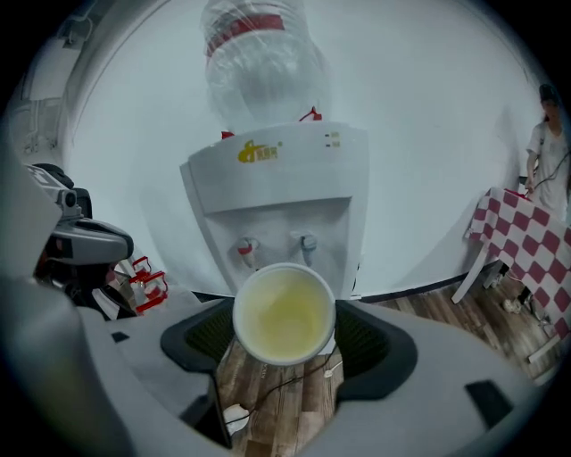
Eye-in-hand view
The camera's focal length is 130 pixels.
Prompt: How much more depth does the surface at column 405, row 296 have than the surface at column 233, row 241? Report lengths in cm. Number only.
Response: 36.4

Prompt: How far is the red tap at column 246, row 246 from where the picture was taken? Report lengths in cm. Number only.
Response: 21.6

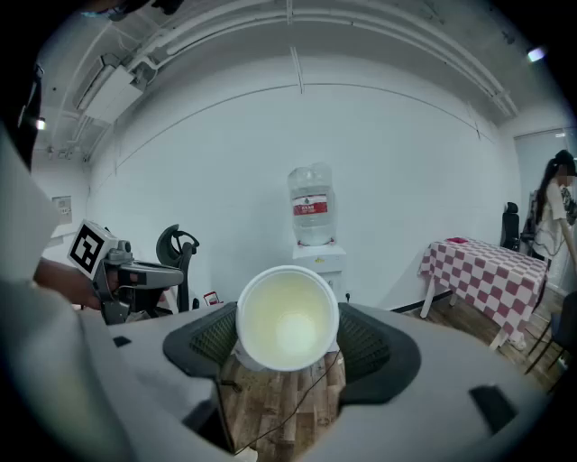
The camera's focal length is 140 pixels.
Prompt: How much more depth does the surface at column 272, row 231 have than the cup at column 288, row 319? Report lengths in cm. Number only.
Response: 88.5

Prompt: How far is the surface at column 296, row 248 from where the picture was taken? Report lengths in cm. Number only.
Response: 82.2

